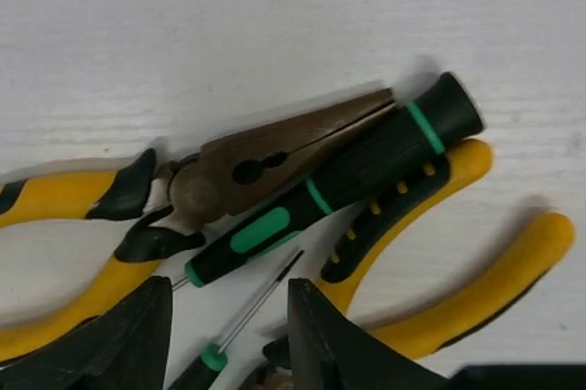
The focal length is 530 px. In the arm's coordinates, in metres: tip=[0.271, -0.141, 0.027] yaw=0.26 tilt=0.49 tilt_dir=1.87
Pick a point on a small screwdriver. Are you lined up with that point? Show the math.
Small screwdriver: at (188, 389)
Where the gripper would land: (230, 263)
Offset right in the picture ≈ -0.016 m
Offset up in the picture ≈ -0.052 m
Picture right, in the arm's axes = (cos(yaw), sin(yaw)) = (cos(0.26), sin(0.26)) = (0.966, 0.257)
Picture up, in the arm's axes = (-sin(yaw), cos(yaw)) = (-0.257, 0.966)
Move = offset right * picture right + offset up * picture up = -0.016 * (0.966, 0.257) + (-0.052) * (-0.257, 0.966) = (-0.002, -0.054) m
New position = tip + move = (0.271, -0.141) + (-0.002, -0.054) = (0.269, -0.195) m
Length of the move = sqrt((-0.002)^2 + (-0.054)^2) = 0.054 m
Lined up (within 0.02 m)? 0.054 >= 0.02, so no
